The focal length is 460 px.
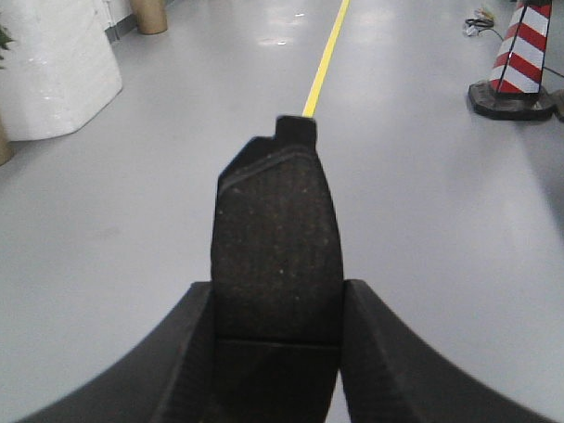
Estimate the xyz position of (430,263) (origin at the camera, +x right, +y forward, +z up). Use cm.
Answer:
(49.1, 152.7, -17.3)

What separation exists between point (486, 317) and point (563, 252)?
0.427m

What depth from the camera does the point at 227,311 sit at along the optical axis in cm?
11.9

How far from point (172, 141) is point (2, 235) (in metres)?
0.851

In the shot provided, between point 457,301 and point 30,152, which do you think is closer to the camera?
point 457,301

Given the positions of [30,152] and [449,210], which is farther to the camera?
[30,152]

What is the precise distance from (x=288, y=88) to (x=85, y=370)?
75.64 inches

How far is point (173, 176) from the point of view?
2.008 meters

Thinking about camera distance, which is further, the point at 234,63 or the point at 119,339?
the point at 234,63

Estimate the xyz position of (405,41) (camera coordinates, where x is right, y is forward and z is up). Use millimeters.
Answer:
(867, 3211, 1196)

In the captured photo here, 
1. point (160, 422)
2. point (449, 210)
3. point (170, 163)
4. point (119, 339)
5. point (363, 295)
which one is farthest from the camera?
point (170, 163)

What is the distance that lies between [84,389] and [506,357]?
1.379m

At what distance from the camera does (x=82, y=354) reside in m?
1.307

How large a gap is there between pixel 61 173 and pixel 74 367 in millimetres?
1115

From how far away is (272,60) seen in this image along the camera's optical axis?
3.072 meters

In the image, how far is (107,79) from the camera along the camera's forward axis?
2660 millimetres

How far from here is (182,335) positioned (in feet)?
0.313

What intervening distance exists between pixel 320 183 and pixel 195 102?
2.626 m

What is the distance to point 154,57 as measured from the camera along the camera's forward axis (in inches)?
128.78

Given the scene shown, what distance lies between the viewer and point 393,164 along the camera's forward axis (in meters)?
2.003

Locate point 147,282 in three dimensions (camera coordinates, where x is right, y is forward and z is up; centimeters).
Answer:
(-44.3, 151.0, -23.3)

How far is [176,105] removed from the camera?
2.604 meters

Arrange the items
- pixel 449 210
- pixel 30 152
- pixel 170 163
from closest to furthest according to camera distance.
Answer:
pixel 449 210
pixel 170 163
pixel 30 152
